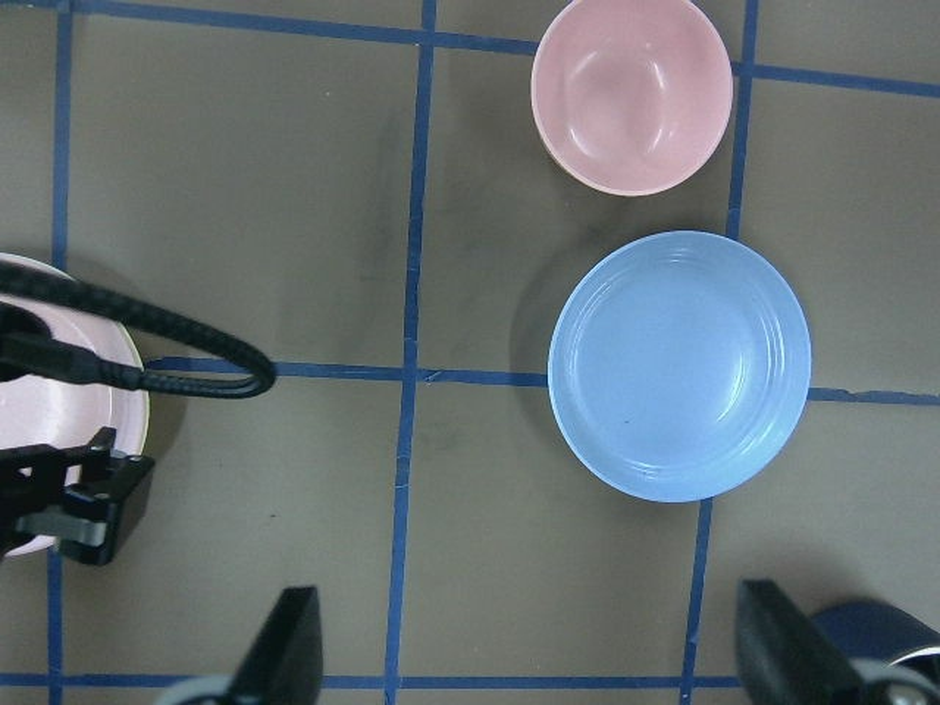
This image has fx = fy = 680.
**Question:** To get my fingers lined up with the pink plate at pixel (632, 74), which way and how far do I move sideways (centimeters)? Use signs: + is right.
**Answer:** 10.2

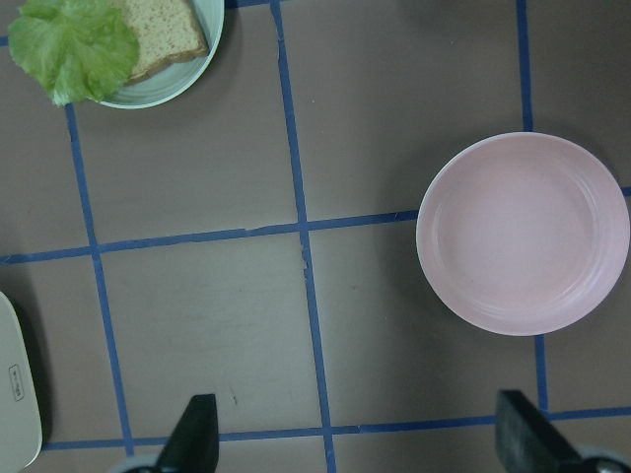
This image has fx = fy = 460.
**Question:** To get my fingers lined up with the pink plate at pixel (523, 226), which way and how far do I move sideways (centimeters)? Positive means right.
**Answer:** 19.8

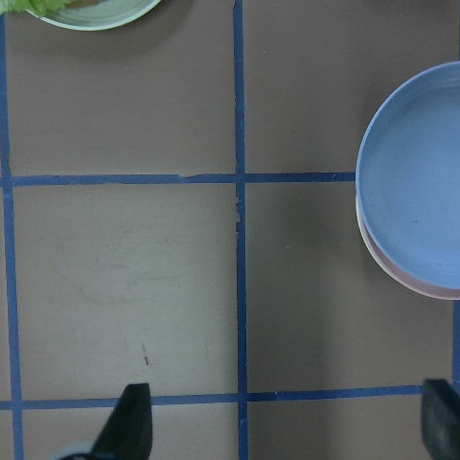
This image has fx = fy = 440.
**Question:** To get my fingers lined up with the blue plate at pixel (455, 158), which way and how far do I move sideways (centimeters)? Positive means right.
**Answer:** 20.0

